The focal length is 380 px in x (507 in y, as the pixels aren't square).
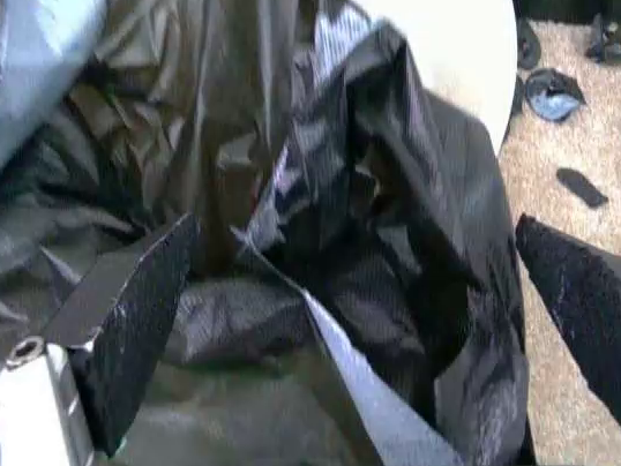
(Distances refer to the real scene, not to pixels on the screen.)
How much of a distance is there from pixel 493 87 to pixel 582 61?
43.8cm

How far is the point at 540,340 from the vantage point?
1.236 ft

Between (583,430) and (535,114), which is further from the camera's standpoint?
(535,114)

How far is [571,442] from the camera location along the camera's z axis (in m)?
0.341

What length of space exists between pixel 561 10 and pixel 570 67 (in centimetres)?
6.6

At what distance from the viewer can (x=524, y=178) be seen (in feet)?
1.460

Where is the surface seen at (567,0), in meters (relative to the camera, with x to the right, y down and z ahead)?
(0.352, -0.239, 0.497)

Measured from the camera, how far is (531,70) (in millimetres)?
496

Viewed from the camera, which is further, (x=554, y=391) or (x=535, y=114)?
(x=535, y=114)

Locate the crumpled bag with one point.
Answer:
(294, 228)

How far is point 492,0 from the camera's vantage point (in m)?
0.190

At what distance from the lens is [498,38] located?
18.3 centimetres

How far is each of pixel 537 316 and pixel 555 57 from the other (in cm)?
29.1

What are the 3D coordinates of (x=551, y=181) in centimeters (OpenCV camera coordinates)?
(28.8, -4.6, 44.1)

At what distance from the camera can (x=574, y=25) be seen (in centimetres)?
51.5

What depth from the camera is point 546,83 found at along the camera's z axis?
47.8 cm

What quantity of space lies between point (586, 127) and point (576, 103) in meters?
0.027
